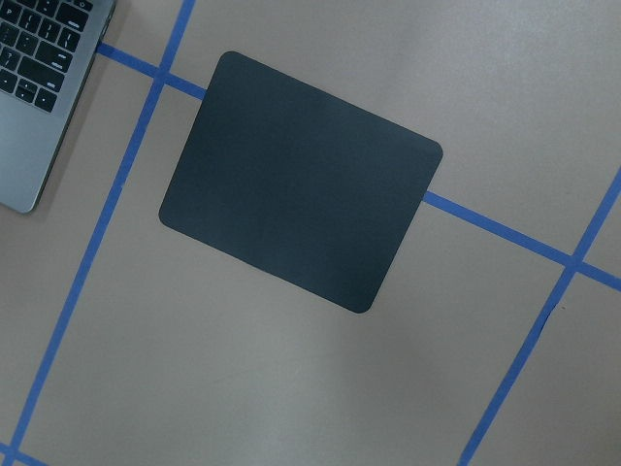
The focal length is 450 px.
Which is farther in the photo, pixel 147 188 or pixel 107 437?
pixel 107 437

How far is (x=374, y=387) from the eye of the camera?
1.344ft

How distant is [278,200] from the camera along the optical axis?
0.395 meters

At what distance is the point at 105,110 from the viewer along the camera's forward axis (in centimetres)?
39.5

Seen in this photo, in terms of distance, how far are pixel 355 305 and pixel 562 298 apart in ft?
0.588

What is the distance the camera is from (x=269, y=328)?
1.344 feet

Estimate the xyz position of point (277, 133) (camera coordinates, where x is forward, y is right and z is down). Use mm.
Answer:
(388, -29, -85)

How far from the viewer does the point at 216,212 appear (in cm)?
40.0

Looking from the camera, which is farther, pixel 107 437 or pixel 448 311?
pixel 107 437

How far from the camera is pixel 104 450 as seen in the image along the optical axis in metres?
0.436

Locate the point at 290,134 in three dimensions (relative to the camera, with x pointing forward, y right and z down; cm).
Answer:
(38.8, -1.7, -8.4)

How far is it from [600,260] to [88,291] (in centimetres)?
45.7

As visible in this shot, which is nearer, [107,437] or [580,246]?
[580,246]

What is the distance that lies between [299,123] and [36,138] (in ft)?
0.766

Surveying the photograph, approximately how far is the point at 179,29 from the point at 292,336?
0.287 meters

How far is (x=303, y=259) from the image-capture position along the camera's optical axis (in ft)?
1.311

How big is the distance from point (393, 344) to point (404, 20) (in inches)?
10.95

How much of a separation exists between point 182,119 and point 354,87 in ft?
0.497

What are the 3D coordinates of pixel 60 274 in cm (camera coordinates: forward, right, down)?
(41.6, -23.3, 4.0)

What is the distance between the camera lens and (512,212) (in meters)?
0.383

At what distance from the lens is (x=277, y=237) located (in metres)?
0.399
